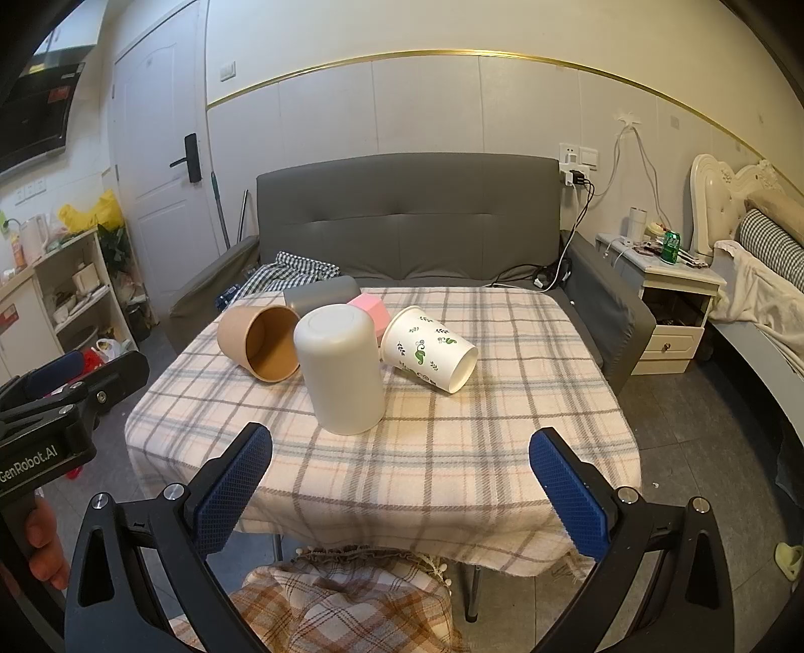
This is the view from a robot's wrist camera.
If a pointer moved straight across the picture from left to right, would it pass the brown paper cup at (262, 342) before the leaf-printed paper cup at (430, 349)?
yes
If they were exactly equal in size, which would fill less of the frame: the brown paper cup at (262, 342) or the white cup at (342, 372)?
the brown paper cup
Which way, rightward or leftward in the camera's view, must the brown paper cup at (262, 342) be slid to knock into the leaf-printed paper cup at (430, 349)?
rightward
